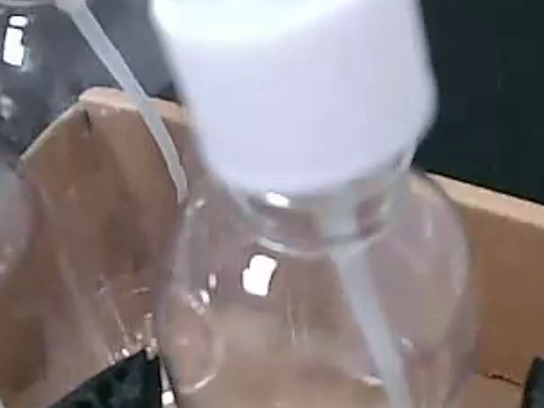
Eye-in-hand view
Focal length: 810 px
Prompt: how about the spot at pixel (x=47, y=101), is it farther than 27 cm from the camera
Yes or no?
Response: No.

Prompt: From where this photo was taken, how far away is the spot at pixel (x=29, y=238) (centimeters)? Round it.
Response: About 11 cm.

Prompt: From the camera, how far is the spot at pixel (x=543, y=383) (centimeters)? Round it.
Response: About 12 cm.

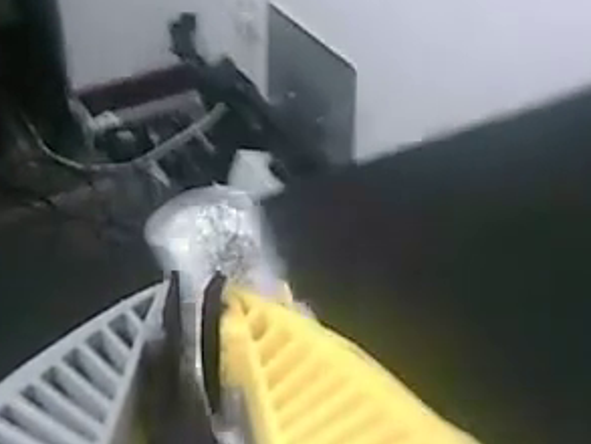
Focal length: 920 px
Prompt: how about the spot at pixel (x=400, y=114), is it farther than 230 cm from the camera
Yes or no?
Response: No.

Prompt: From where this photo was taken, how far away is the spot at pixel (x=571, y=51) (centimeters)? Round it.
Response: About 95 cm.

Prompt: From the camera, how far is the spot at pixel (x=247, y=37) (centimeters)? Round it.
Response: About 162 cm.

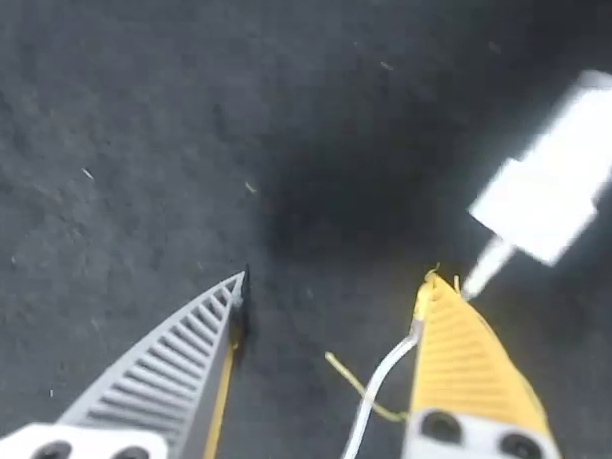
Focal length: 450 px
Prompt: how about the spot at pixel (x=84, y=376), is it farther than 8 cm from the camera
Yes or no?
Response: Yes.

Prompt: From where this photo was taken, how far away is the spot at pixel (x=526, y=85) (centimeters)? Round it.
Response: About 12 cm.

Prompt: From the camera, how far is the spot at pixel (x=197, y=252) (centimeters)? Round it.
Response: About 14 cm.

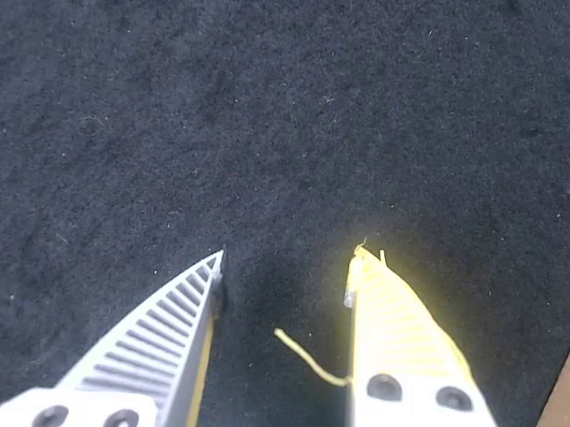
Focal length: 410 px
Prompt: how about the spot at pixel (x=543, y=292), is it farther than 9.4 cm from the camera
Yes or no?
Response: Yes.

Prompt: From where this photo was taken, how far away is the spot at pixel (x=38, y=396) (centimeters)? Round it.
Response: About 7 cm.

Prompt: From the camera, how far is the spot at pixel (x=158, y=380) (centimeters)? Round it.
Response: About 8 cm.

